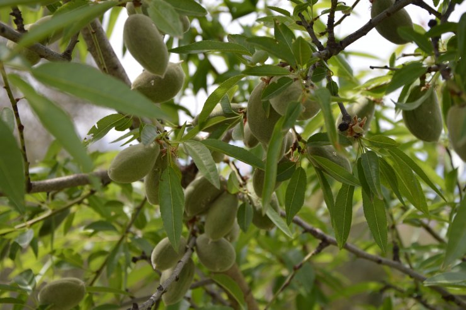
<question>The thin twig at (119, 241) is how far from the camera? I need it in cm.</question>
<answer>56.3 centimeters</answer>
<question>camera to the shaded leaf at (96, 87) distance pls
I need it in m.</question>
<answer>0.319 meters</answer>
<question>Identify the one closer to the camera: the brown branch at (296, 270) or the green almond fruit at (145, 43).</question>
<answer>The green almond fruit</answer>
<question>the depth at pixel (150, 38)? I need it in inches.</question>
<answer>15.3 inches</answer>
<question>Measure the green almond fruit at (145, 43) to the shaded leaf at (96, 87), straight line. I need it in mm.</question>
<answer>76 millimeters</answer>
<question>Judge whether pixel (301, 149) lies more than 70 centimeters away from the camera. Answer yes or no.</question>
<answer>No</answer>
